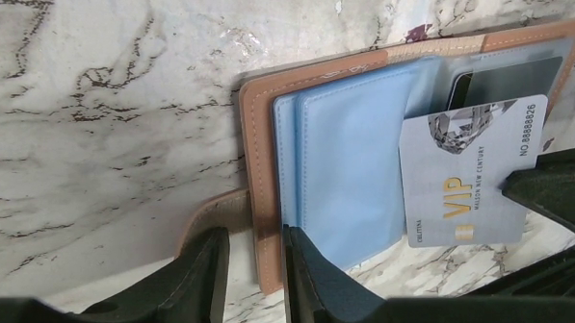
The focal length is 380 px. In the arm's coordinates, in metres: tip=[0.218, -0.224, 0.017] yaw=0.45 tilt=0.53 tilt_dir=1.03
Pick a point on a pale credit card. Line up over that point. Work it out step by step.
Pale credit card: pixel (457, 154)
Going straight down, the gripper lands at: (253, 233)
Offset right in the picture ≈ 0.089 m
Offset up in the picture ≈ 0.021 m
Picture right, in the arm's axes = (cos(yaw), sin(yaw)) = (cos(0.45), sin(0.45)) = (0.900, 0.435)
Picture up, in the arm's axes = (-sin(yaw), cos(yaw)) = (-0.435, 0.900)
Move = offset right × picture right + offset up × picture up = 0.089 × (0.900, 0.435) + 0.021 × (-0.435, 0.900) = (0.071, 0.058) m
Target = tip + move = (0.218, -0.224) + (0.071, 0.058) = (0.289, -0.166) m
Distance to move = √(0.071² + 0.058²) = 0.092 m
Lined up to begin with (within 0.02 m)? 0.092 ≥ 0.02, so no
